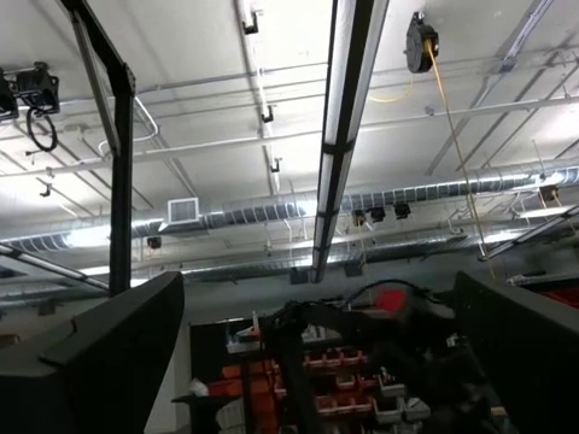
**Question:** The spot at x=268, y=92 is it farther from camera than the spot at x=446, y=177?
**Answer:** no

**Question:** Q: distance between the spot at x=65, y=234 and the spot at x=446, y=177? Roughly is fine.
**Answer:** 13ft

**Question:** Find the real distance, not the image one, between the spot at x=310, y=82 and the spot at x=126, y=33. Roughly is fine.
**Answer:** 4ft

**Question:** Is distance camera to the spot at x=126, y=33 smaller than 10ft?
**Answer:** yes

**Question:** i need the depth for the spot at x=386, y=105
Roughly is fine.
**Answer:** 10ft

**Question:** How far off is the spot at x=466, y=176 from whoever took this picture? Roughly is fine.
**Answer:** 13ft

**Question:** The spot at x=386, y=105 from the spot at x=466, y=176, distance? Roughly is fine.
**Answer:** 5ft

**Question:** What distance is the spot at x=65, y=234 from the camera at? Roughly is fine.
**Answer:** 12ft

